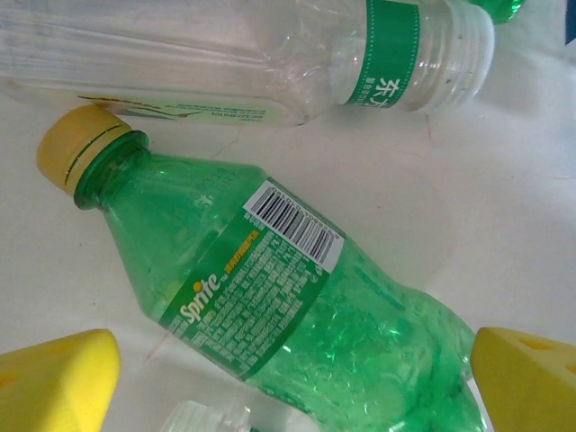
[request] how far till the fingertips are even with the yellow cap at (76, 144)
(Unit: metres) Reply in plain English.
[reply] Around 0.035 metres forward.
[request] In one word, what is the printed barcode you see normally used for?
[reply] Scanning
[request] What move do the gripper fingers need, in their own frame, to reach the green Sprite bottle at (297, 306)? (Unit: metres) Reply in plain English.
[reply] It needs 0.001 metres to the right, 0.009 metres up and 0.006 metres forward.
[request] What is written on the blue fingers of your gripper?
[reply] The fingers are yellow, with no visible writing.
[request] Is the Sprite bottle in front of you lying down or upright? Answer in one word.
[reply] Lying
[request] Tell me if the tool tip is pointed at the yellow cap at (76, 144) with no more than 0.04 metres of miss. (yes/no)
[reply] No.
